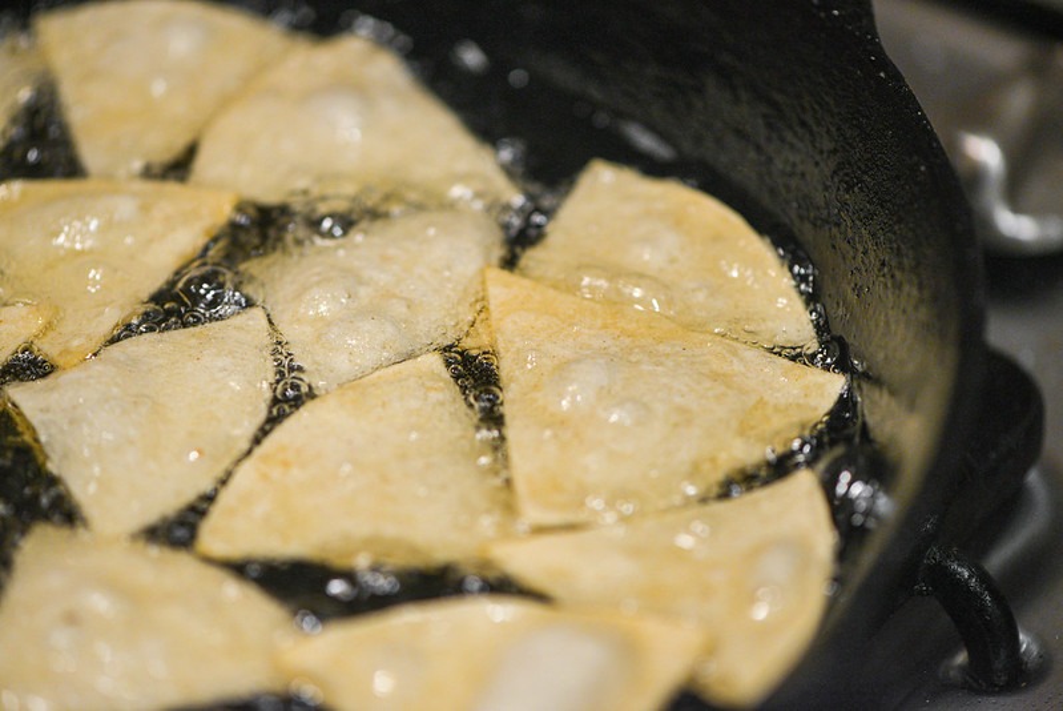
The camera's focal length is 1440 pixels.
Which has the lower depth value, the surface at (303, 135) or the surface at (445, 472)? -> surface at (445, 472)
Which has the lower depth value, the surface at (789, 547) or the surface at (281, 55)? -> surface at (789, 547)
Tell me how far into the scene the pale uncooked tortilla chip located at (632, 405) sits, measured from the camera. In centimeters, please. Digits only. -> 28.9
Find the distance between the surface at (303, 135) and the pale uncooked tortilla chip located at (632, 405). In centimeters, please. Digits only. -> 12.3
Estimate how far the surface at (281, 55) lies from the surface at (789, 547) in the physical scene. In centimeters, please. Digits only. -> 20.5
